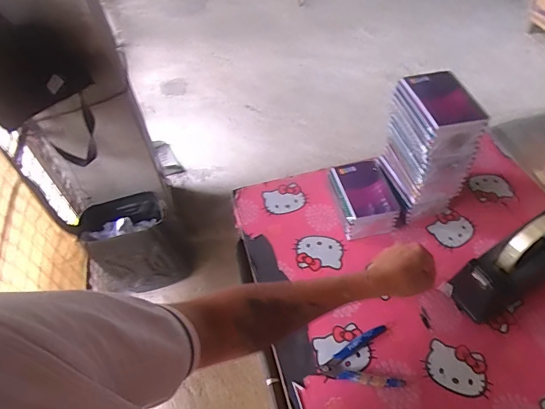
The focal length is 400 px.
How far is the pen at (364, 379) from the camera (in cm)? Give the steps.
Edges: (337, 374), (405, 385)
Actual size across the line of sight: about 9.4 cm
Apparent size = sqrt((405 - 337)^2 + (385 - 374)^2) = 69 px
Distance from the camera = focal length * actual size / apparent size = 400 * 9.4 / 69 = 54.5 cm
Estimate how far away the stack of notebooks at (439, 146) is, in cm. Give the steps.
Edges: (448, 71), (412, 221)
Actual size across the line of sight: about 26.2 cm
Apparent size = sqrt((448 - 412)^2 + (221 - 71)^2) = 154 px
Distance from the camera = focal length * actual size / apparent size = 400 * 26.2 / 154 = 68.1 cm
